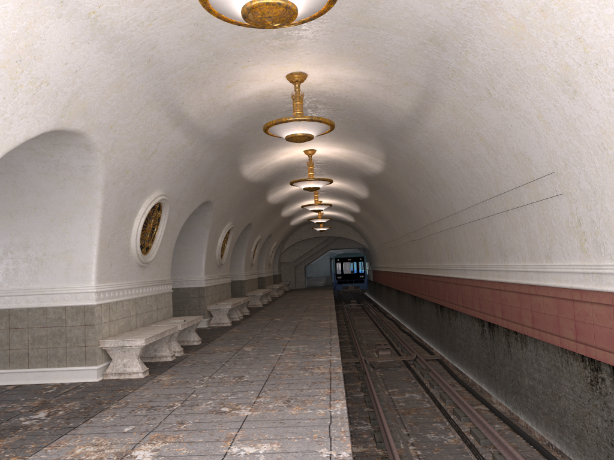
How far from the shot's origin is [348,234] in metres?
31.3

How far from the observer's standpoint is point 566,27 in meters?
3.99

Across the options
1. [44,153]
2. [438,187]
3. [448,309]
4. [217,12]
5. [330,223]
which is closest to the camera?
[217,12]

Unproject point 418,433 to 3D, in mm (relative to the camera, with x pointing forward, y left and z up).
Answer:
(7675, -1614, -2938)

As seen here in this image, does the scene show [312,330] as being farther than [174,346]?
Yes

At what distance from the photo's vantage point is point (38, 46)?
13.9 feet

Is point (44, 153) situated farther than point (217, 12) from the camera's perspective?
Yes

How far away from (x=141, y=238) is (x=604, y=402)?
7.03 m

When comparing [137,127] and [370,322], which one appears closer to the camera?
[137,127]

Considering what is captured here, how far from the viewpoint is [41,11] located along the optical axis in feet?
13.1

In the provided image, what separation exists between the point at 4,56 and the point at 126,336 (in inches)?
167

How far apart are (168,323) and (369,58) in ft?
17.4

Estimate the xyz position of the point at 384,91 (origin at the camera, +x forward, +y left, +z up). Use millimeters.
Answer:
(7558, -1104, 1965)

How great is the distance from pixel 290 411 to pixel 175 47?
389 centimetres

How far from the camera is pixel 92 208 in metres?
6.75

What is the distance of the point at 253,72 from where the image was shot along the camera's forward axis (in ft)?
23.2

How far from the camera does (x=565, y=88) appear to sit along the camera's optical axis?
4.53 meters

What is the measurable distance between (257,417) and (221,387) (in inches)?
56.6

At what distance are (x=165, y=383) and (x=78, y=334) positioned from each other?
1.40m

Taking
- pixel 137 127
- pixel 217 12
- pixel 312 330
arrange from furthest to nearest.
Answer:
pixel 312 330
pixel 137 127
pixel 217 12

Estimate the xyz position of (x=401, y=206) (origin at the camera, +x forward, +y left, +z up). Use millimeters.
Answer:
(14363, -2551, 640)

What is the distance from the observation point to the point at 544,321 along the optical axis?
21.0 feet

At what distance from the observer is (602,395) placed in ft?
17.4
